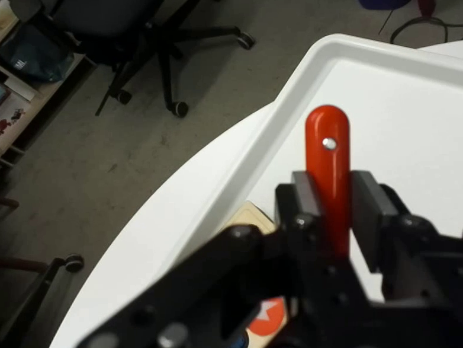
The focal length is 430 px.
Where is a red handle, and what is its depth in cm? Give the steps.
Location: (327, 125)
Opposite edges: (313, 181), (349, 180)
Size in the image = √((349 - 313)² + (181 - 180)²) = 36 px
Actual size ≈ 1.3 cm
Distance = focal length × actual size / size in the image = 430 × 1.3 / 36 = 15.5 cm
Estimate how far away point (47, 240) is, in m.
2.09
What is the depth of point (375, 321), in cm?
8.2
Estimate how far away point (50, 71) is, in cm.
248.5
